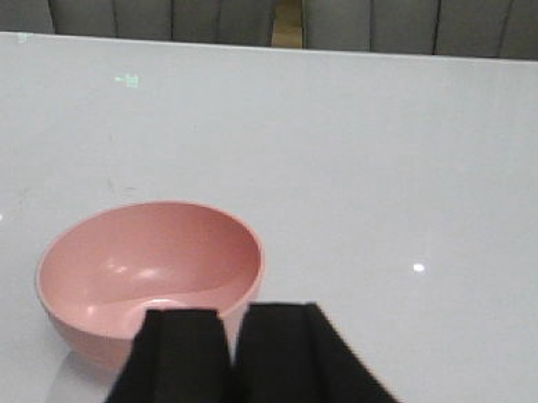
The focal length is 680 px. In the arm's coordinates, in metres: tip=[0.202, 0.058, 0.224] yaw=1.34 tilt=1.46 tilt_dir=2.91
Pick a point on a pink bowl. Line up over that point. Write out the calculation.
Pink bowl: pixel (157, 256)
Where the gripper would land: (233, 358)
Gap right in the picture ≈ -0.057 m
Gap up in the picture ≈ 0.295 m
Picture right, in the arm's axes = (cos(yaw), sin(yaw)) = (cos(1.34), sin(1.34)) = (0.229, 0.973)
Picture up, in the arm's axes = (-sin(yaw), cos(yaw)) = (-0.973, 0.229)
Move = gap right × picture right + gap up × picture up = -0.057 × (0.229, 0.973) + 0.295 × (-0.973, 0.229) = (-0.300, 0.012) m
New position = tip + move = (0.202, 0.058) + (-0.300, 0.012) = (-0.098, 0.070) m
Distance to move = √((-0.300)² + 0.012²) = 0.300 m
Already lined up (within 0.02 m)? 0.300 ≥ 0.02, so no
